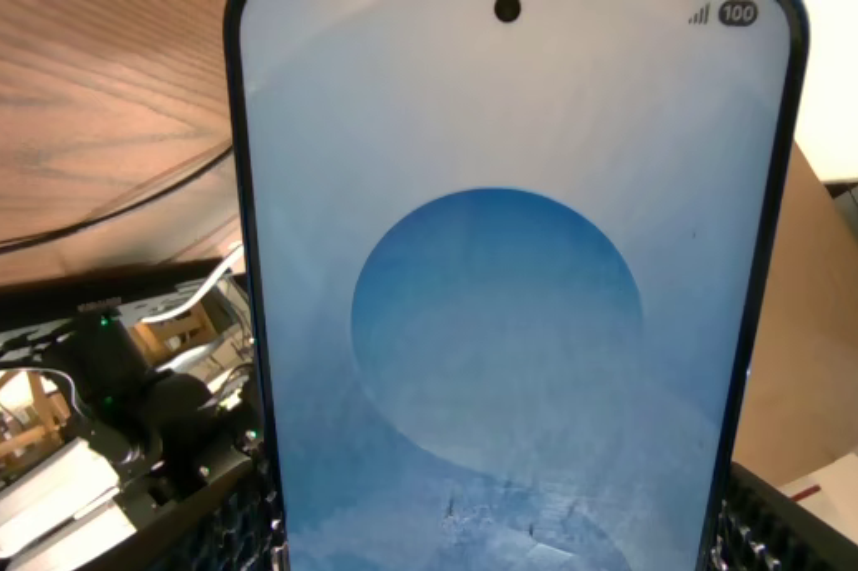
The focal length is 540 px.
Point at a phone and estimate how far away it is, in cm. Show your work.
Location: (513, 155)
Endpoints: (253, 298), (760, 298)
Span in pixels = 760 - 253 = 507 px
Physical span: about 7.4 cm
Depth = focal length * physical span / span in pixels = 540 * 7.4 / 507 = 7.9 cm
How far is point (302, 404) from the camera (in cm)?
8.5
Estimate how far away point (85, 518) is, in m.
0.442
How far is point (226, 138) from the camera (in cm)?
37.0
